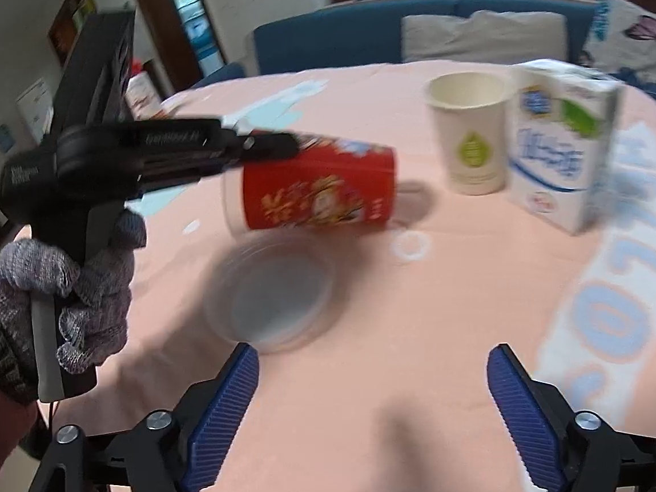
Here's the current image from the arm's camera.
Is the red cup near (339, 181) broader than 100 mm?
no

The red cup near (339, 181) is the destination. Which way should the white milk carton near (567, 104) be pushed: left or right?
left

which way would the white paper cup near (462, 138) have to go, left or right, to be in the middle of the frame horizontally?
left

